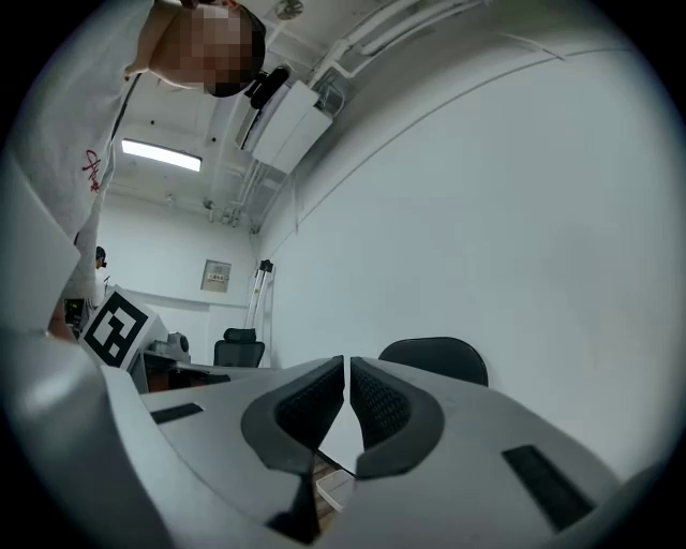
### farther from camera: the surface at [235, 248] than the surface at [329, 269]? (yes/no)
Yes.

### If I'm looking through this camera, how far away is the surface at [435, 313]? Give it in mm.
568

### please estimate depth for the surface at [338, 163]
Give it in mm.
1310

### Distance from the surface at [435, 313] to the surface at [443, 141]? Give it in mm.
840

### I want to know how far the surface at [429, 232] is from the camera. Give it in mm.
638

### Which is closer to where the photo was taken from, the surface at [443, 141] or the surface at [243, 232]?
surface at [443, 141]

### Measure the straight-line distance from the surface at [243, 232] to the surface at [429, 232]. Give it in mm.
3299

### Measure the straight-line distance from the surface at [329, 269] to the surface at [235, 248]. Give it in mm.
2527

